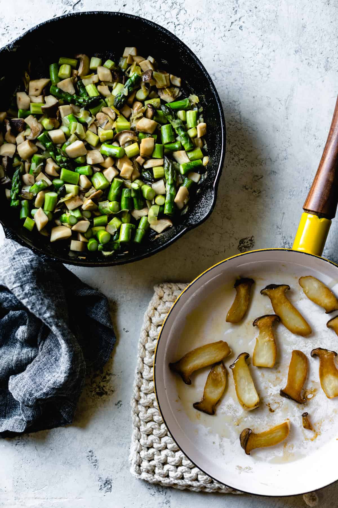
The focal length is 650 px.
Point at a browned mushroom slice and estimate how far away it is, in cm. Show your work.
Location: (200, 359)
Edges: (174, 372), (227, 345)
Size in pixels = sqrt((227 - 174)^2 + (372 - 345)^2) = 59 px
True size: about 6.3 cm
Depth = focal length * true size / size in pixels = 650 * 6.3 / 59 = 69.4 cm
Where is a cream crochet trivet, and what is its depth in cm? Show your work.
Location: (149, 419)
Edges: (155, 287), (178, 488)
Size in pixels = sqrt((178 - 155)^2 + (488 - 287)^2) = 202 px
True size: about 22.2 cm
Depth = focal length * true size / size in pixels = 650 * 22.2 / 202 = 71.4 cm
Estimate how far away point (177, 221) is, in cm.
69.6
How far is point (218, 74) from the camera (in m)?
0.730
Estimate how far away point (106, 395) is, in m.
0.735
